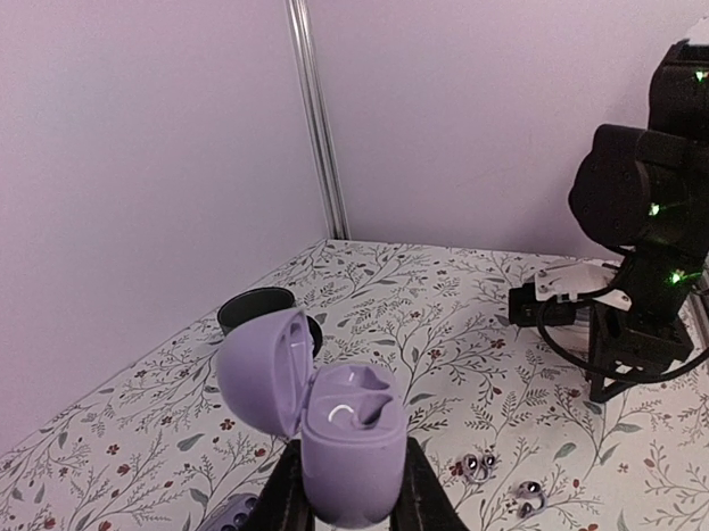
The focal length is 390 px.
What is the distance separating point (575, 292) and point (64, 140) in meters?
0.58

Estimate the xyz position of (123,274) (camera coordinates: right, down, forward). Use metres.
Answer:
(-0.327, 0.014, 0.484)

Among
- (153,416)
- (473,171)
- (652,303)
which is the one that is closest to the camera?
(652,303)

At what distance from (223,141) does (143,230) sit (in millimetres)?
206

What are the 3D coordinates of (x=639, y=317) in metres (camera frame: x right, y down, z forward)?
(0.205, 0.039, 0.227)

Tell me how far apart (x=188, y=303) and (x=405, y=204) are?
455mm

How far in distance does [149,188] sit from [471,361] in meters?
0.49

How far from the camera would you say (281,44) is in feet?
2.24

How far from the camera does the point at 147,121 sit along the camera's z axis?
19.02 inches

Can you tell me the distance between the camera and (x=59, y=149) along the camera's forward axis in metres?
0.38

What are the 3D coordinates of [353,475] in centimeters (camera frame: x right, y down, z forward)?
(0.0, 3.7, 6.1)

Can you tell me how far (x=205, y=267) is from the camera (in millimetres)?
607

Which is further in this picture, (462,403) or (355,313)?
(355,313)

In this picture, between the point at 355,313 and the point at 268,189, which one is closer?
the point at 355,313

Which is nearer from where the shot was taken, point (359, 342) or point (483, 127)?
point (359, 342)

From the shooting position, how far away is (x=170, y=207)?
0.54 m

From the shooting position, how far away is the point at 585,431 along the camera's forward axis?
0.28 m

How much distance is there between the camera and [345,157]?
0.81 m

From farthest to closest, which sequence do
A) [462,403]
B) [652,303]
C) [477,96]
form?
1. [477,96]
2. [462,403]
3. [652,303]

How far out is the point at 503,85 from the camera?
56.6 centimetres

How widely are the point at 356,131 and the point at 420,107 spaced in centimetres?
15.1

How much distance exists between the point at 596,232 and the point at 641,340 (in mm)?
91

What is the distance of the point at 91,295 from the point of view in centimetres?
44.4
